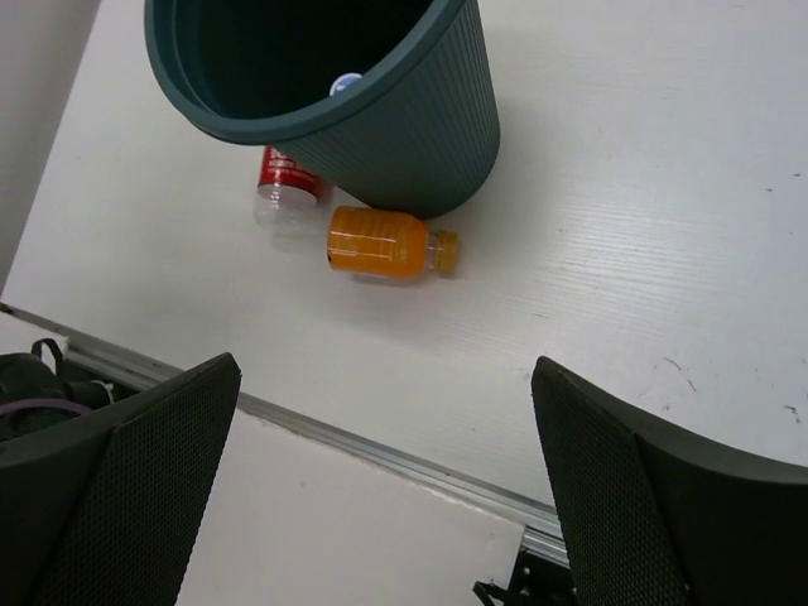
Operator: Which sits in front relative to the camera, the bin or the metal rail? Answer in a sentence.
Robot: Depth-wise, of the bin and the metal rail, the nearer is the bin.
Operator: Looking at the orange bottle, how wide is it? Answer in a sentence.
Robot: To grasp the orange bottle, the gripper must open about 61 mm.
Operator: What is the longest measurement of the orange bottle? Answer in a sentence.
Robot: Based on the photo, the length of the orange bottle is estimated at 120 mm.
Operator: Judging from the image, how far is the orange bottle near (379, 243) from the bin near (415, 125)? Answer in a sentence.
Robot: The orange bottle and the bin are 140 mm apart.
